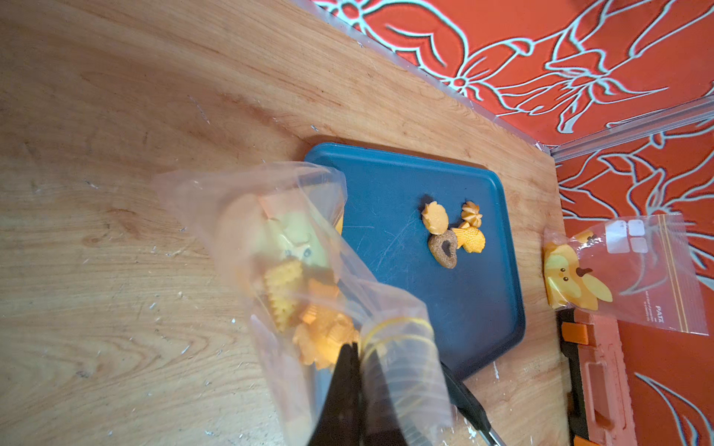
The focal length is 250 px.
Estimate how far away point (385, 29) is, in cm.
35.1
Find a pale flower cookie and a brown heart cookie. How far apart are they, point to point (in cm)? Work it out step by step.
Pale flower cookie: pixel (435, 217), depth: about 32.1 cm
Brown heart cookie: pixel (442, 243), depth: about 32.9 cm
Gap across the image: about 3.5 cm
Depth gap = 32.9 - 32.1 = 0.8 cm
Total distance = sqrt(gap across the image^2 + depth gap^2) = sqrt(3.5^2 + 0.8^2) = 3.6 cm
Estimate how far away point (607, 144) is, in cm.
64.1
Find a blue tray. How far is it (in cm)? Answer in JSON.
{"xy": [472, 298], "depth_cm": 36.5}
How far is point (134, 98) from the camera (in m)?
0.182
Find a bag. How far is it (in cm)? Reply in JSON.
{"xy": [621, 270], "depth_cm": 44.0}
